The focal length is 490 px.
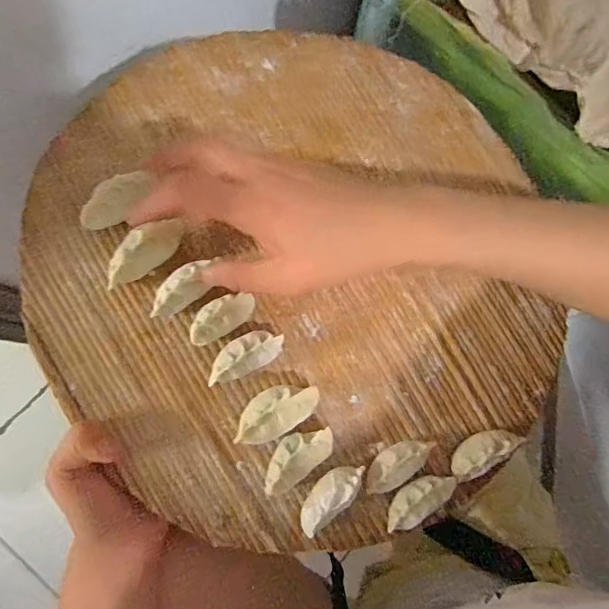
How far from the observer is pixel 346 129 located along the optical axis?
40.9 cm

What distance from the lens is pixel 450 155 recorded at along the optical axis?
42.3cm

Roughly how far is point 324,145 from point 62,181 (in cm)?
20.2

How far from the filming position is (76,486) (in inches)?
11.81

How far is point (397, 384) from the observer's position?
0.374 metres

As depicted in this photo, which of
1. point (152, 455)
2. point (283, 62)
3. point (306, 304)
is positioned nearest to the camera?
point (152, 455)

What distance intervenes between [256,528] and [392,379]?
145mm

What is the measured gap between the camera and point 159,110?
379 mm

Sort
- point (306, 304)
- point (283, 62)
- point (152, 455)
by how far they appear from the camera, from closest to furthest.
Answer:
point (152, 455)
point (306, 304)
point (283, 62)

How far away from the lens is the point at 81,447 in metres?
0.302

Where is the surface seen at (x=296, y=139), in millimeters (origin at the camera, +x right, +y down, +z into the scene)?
(-7, -135, 398)

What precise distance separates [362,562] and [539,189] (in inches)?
16.90

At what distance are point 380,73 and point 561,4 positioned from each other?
17.9 cm

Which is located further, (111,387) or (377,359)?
(377,359)

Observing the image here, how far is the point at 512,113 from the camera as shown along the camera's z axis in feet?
1.424

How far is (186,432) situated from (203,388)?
0.103 feet

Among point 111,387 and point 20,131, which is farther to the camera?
point 20,131

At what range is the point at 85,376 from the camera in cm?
32.3

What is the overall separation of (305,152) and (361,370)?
181 mm

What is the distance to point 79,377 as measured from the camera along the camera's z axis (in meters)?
0.322

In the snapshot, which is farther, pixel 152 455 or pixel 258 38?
pixel 258 38

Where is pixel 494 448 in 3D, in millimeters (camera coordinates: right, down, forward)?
(140, 106, 358)

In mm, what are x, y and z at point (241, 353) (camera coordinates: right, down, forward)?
(-42, 33, 327)
